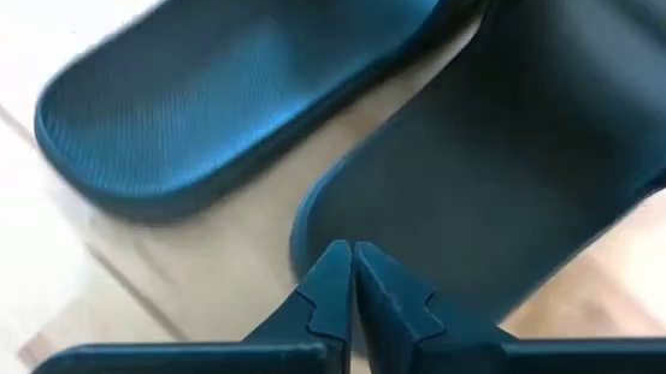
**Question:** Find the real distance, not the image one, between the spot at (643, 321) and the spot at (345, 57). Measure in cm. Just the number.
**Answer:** 17.7

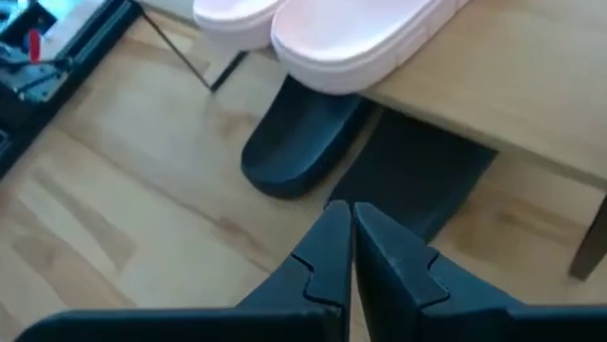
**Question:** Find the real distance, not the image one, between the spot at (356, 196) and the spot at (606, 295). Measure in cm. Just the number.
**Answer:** 18.3

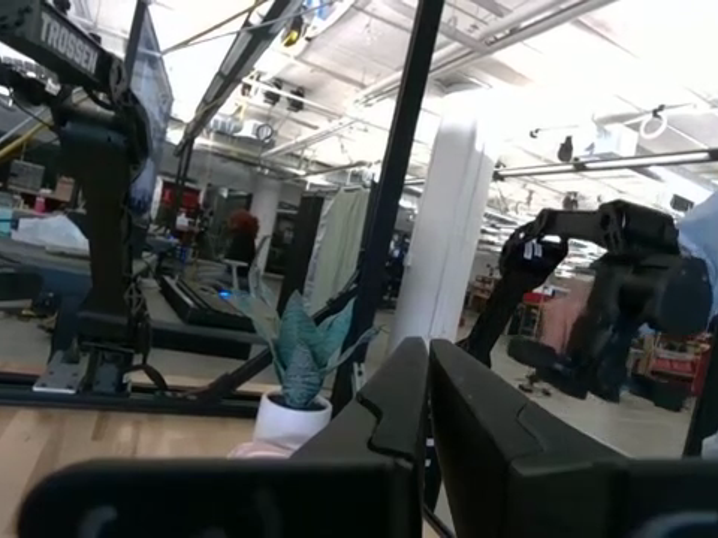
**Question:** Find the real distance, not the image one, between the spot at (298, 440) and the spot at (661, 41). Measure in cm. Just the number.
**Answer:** 360.1

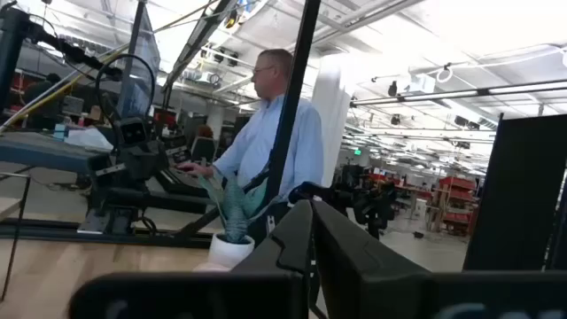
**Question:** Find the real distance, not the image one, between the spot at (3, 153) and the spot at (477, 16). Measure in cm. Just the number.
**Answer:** 377.3

